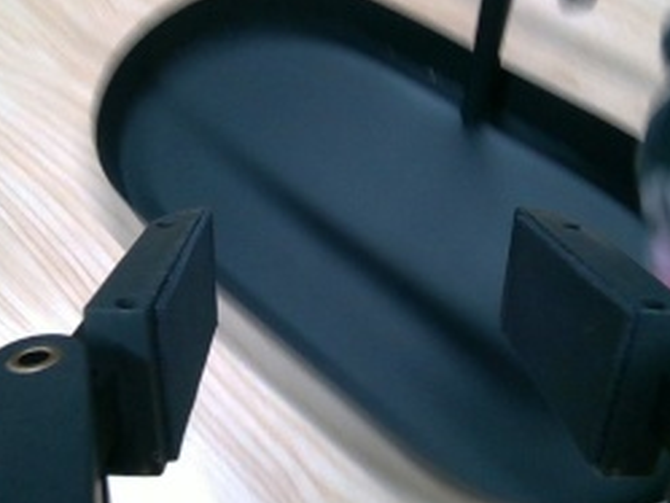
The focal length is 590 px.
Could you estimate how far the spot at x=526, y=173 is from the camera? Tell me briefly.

Somewhere near 26.2 cm.

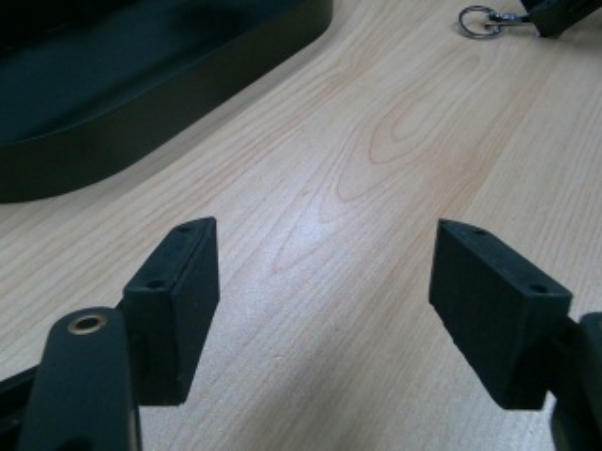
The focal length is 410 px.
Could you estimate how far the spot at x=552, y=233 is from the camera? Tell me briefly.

Somewhere near 17.0 cm.

